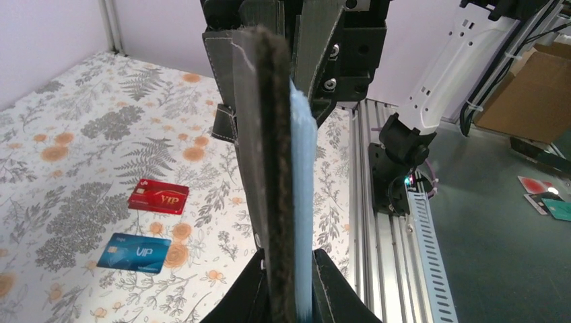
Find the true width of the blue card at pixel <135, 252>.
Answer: Close to 2.0 in.
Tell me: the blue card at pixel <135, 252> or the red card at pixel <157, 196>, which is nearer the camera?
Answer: The blue card is the nearer one.
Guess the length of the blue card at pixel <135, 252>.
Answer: I make the blue card at pixel <135, 252> about 3.3 in.
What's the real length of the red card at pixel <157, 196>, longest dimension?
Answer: Somewhere around 3.4 in.
